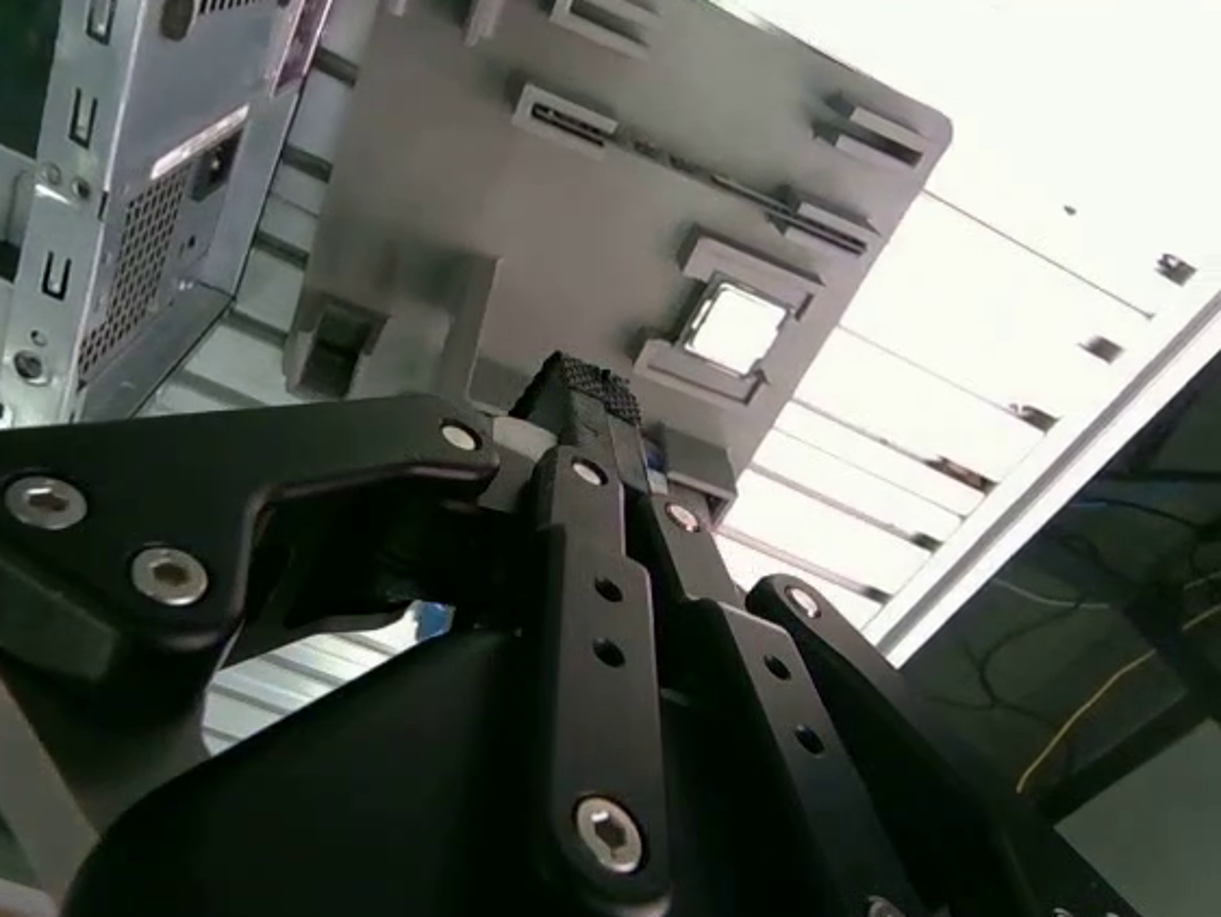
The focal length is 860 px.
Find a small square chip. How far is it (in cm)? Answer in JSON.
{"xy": [733, 327], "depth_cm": 35.5}
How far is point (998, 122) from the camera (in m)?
0.328
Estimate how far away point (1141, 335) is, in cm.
37.1
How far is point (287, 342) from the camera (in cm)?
38.5
